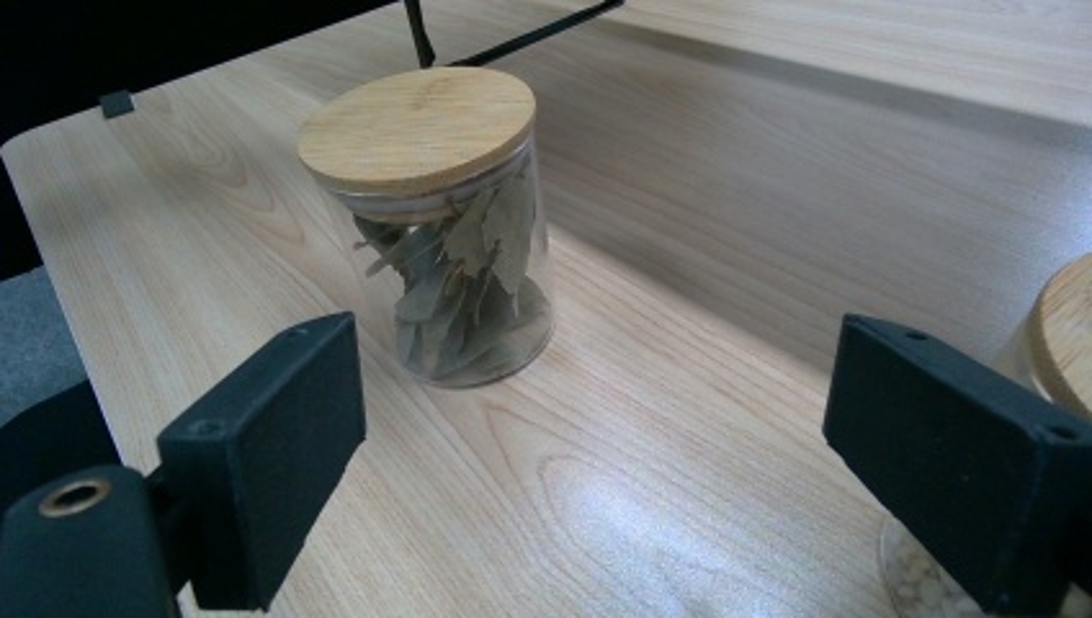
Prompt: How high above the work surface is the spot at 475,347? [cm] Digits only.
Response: 1.9

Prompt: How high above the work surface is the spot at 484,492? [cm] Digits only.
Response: 0.0

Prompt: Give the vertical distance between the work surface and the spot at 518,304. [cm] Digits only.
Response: 2.8

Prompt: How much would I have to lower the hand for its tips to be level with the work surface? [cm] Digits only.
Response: 6.8

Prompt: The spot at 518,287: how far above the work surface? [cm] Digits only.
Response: 3.5

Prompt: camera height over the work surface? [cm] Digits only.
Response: 15.1

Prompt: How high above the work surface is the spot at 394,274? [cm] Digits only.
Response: 5.1

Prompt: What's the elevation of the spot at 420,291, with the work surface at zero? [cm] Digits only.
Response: 4.5

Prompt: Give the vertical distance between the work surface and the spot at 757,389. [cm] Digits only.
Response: 0.0

